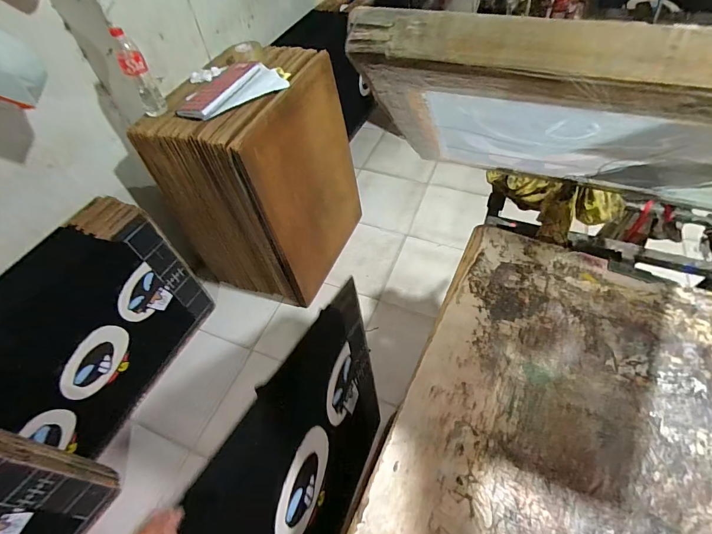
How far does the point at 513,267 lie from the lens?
76.6 centimetres

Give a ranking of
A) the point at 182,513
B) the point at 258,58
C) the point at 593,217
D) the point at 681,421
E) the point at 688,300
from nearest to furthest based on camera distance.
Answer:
the point at 182,513 → the point at 681,421 → the point at 688,300 → the point at 593,217 → the point at 258,58

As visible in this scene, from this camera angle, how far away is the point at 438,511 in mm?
527

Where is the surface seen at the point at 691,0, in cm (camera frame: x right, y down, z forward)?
(111.4, -88.7, 123.3)

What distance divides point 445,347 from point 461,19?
518 mm

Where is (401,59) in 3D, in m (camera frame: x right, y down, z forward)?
(0.037, -0.167, 0.298)

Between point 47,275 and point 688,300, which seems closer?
point 688,300

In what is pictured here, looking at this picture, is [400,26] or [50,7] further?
[50,7]

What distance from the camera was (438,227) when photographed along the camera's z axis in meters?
1.902

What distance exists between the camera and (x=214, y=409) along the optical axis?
4.620 ft

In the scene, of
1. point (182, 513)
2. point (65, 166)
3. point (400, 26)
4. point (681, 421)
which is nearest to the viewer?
point (400, 26)

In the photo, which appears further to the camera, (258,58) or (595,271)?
(258,58)

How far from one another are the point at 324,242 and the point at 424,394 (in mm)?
1066

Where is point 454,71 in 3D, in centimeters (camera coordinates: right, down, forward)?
(7.9, -15.7, 29.8)

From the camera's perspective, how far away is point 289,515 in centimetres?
77.5

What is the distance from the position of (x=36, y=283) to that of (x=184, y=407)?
0.644 metres

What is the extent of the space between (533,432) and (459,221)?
4.726ft

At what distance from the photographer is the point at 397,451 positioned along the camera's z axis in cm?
57.1

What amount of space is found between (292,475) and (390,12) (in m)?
0.824

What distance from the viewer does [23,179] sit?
42.19 inches

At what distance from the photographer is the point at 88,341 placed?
116.4 centimetres

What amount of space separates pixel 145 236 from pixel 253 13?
1208 mm

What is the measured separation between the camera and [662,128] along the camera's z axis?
31.9 cm
